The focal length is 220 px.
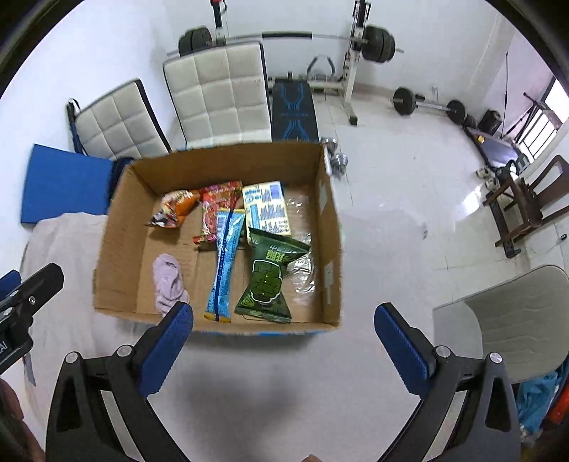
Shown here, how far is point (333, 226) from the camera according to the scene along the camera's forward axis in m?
0.25

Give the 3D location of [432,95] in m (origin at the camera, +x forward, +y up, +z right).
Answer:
(1.492, 1.509, 1.525)

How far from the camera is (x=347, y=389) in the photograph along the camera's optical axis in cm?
24.8

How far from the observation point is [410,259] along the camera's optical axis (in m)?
0.32

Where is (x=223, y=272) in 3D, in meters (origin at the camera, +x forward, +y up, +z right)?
(0.271, -0.041, -0.078)

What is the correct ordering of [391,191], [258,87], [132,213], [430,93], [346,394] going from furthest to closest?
[430,93], [391,191], [258,87], [132,213], [346,394]

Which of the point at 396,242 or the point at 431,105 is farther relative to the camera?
the point at 431,105

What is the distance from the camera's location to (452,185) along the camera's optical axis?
1248 mm

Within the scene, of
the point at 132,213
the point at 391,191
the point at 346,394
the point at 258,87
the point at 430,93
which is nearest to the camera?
the point at 346,394

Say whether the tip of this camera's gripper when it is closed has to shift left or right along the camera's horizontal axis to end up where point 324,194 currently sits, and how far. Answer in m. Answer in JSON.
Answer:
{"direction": "right", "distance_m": 0.051}

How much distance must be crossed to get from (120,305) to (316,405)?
0.32 meters

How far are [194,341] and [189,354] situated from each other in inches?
0.91

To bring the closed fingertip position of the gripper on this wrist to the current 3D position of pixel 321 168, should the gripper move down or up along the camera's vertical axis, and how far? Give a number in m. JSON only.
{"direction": "up", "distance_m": 0.136}

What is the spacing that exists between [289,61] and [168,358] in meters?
1.96

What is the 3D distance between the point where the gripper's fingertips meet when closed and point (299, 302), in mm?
168

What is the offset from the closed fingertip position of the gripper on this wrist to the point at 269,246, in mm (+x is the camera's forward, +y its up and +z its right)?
(126, 30, -19)

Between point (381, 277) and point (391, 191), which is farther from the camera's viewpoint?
point (391, 191)

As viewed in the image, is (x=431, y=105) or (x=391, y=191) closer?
(x=391, y=191)

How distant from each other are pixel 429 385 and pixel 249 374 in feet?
0.86

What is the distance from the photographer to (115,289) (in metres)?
0.25

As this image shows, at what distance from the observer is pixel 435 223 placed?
1125 millimetres

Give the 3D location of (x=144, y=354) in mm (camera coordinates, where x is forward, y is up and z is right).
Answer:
(62, -43, -53)

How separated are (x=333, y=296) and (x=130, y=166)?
363 millimetres

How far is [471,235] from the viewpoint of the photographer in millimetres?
1099

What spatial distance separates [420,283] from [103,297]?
0.48m

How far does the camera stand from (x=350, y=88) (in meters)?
1.39

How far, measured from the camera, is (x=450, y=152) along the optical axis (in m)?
1.39
